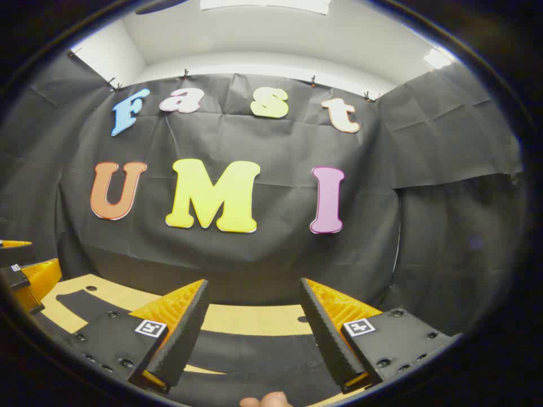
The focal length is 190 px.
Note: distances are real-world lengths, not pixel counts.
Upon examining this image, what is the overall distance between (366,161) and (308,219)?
518mm

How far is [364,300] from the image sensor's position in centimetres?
75.1

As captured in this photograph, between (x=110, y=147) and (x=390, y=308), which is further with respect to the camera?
(x=390, y=308)

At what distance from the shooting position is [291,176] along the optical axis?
30.52 inches

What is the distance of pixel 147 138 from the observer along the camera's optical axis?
64.3 centimetres

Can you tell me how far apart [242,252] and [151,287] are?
45.2cm

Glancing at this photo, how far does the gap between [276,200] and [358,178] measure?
18.17 inches

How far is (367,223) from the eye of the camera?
830mm

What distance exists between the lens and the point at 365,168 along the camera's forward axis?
0.878 meters

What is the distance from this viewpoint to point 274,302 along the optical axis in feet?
2.232

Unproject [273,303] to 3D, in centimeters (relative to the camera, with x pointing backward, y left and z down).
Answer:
(-67.9, -1.9, 48.9)

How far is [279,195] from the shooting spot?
747mm

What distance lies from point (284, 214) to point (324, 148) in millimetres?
433

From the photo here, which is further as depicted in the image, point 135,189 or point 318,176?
point 318,176

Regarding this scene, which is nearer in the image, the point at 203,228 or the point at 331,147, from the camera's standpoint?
the point at 203,228

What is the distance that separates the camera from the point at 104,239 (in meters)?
0.492

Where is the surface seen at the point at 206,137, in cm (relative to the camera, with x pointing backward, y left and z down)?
(-71.4, 28.1, -33.6)

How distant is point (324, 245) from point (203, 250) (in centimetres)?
50.9

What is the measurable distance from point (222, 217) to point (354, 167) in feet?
2.282

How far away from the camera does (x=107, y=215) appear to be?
0.523 metres

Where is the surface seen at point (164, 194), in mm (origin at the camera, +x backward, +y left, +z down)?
(-644, 430, -46)
